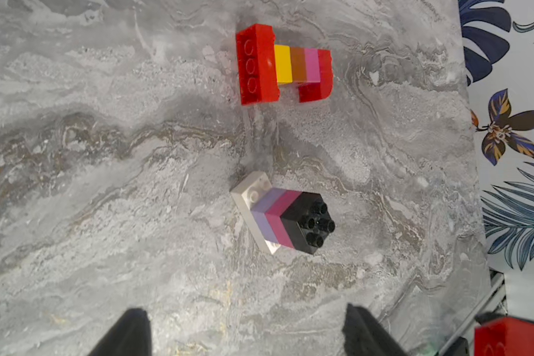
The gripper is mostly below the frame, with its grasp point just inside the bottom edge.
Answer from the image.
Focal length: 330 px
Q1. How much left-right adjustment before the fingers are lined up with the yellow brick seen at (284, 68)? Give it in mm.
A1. 32 millimetres right, roughly.

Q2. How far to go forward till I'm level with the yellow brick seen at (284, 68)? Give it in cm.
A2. The yellow brick seen at (284, 68) is 23.6 centimetres ahead.

